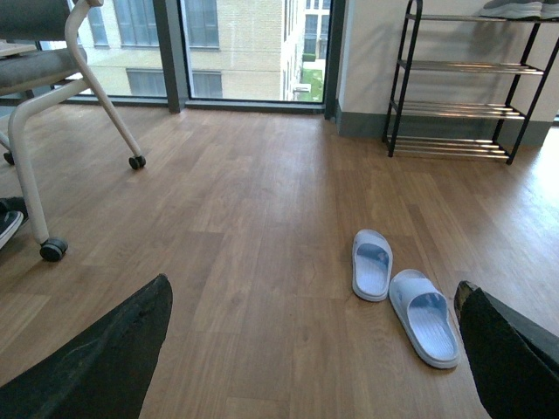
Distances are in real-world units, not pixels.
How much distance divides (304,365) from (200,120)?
141.6 centimetres

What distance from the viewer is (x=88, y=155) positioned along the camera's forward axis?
136.6cm

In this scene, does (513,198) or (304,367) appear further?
(513,198)

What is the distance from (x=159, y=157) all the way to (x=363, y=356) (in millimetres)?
1073

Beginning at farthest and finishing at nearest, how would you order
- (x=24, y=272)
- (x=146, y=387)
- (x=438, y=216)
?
(x=438, y=216), (x=24, y=272), (x=146, y=387)

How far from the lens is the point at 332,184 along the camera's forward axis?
3.954ft

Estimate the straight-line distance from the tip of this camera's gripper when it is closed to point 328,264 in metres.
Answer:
0.767

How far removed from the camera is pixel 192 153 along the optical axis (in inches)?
55.51

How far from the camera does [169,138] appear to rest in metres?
1.536

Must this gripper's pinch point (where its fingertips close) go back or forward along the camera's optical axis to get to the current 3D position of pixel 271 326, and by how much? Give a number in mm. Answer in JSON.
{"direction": "forward", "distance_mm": 599}

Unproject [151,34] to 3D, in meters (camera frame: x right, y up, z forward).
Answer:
(-0.709, 1.000, 1.921)

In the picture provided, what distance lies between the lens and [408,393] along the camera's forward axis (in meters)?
0.590

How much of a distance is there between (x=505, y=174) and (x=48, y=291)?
1.500m

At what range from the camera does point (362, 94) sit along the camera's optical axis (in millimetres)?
1451

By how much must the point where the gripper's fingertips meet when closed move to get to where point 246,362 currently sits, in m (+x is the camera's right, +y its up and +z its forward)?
(-0.068, -0.248, 0.530)

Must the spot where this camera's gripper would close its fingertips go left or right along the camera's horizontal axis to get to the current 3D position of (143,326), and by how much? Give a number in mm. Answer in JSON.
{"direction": "left", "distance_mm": 41}

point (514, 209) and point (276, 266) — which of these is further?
point (514, 209)

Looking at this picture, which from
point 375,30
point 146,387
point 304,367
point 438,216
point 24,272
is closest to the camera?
point 146,387

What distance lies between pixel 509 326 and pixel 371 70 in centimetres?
149.6

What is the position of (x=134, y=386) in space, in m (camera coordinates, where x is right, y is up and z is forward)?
(-0.033, -0.040, 0.080)

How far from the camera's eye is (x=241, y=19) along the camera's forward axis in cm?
180.6

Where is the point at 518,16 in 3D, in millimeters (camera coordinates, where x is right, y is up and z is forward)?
(773, 641, 1118)

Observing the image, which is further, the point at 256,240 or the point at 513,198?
the point at 513,198

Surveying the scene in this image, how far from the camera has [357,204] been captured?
1.094 meters

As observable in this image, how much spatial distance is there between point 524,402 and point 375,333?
669mm

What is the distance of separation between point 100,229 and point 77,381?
101.3 centimetres

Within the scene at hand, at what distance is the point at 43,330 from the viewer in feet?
2.217
